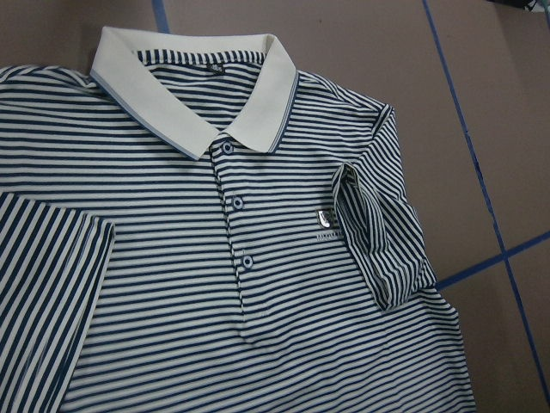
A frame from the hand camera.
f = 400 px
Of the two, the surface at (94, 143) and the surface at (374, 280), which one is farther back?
surface at (374, 280)

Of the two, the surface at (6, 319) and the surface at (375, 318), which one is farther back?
surface at (375, 318)

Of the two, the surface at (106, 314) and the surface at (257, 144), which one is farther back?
surface at (257, 144)

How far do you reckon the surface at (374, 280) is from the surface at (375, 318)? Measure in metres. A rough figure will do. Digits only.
0.04

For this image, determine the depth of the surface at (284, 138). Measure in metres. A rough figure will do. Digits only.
0.38

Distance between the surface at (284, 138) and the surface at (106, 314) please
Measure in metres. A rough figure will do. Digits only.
0.21

